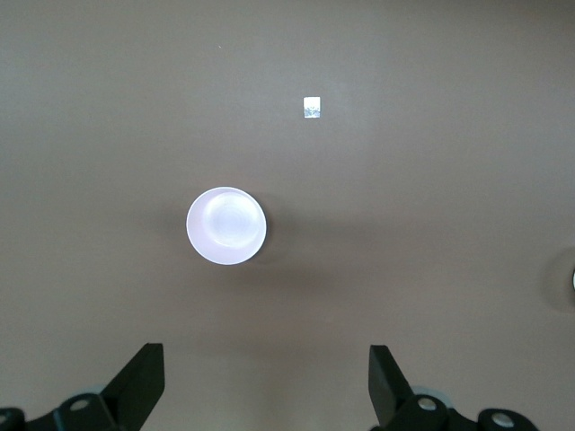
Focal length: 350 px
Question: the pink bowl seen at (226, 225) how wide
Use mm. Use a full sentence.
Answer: In reality, the pink bowl seen at (226, 225) is 127 mm wide.

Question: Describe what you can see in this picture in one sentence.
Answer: A pale round bowl and a small white square tag sit on a plain surface, with my two dark gripper fingers at the bottom and part of another object just showing at the right edge.

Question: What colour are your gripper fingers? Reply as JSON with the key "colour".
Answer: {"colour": "black"}

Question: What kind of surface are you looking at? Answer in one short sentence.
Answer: It is a plain, smooth, greyish-brown surface.

